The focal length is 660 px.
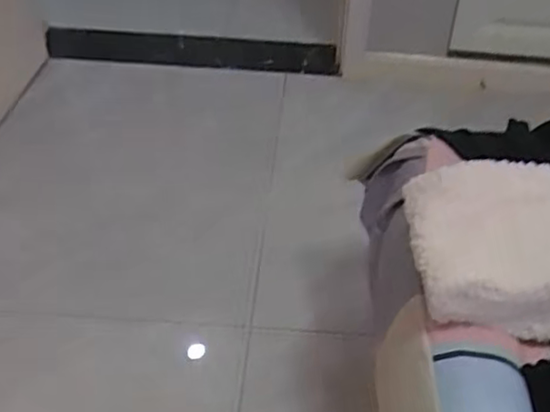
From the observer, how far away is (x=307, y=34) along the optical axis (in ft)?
7.51

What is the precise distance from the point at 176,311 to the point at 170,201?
0.36 metres

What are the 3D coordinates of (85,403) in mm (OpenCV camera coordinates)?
(-323, 337, 1145)

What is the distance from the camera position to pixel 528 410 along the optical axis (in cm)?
61.4

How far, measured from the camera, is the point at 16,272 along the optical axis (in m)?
1.25

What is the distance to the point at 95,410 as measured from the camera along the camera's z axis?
1.14 metres

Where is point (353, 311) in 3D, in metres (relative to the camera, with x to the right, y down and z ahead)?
(0.138, 0.187, 1.160)

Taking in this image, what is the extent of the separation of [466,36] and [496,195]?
100.3 centimetres

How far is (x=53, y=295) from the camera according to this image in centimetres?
121.0

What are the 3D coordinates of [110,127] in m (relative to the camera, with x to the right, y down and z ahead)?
(-0.365, -0.175, 1.503)

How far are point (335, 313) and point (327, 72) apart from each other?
0.74 m

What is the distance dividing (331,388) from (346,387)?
2.7 cm

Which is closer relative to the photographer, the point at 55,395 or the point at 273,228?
the point at 55,395

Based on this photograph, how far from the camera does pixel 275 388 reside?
1143mm

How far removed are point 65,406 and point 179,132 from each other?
25.07 inches

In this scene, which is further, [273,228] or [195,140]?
[195,140]

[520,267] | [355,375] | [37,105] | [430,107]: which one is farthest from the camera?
[430,107]

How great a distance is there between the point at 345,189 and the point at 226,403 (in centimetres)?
45.7

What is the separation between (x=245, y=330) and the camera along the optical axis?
1.17 m

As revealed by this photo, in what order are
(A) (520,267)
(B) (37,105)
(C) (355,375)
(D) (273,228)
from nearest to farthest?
(A) (520,267) → (C) (355,375) → (D) (273,228) → (B) (37,105)

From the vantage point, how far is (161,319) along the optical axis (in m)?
1.17

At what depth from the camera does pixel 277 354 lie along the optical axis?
3.795 feet
